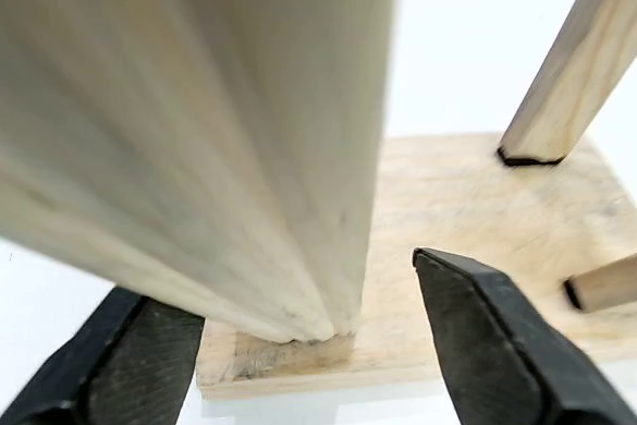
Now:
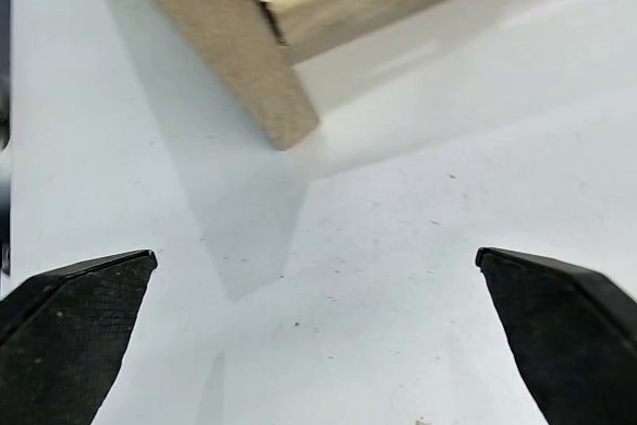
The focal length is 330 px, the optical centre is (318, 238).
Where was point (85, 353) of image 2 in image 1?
on the gripper
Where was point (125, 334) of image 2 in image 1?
on the gripper
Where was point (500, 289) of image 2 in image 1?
on the gripper
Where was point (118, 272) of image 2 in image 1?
on the gripper
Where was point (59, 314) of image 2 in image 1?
on the gripper
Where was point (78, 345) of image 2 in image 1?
on the gripper
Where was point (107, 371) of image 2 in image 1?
on the gripper
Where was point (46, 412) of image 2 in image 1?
on the gripper
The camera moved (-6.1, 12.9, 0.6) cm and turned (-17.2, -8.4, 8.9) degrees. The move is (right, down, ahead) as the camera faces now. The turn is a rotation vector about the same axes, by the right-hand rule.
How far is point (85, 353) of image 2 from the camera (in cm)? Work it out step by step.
Same point in image 1: it moves with the camera, so can't triangulate
Estimated depth ≈ 7.1 cm
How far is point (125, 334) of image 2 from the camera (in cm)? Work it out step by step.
Same point in image 1: it moves with the camera, so can't triangulate
Estimated depth ≈ 8.6 cm
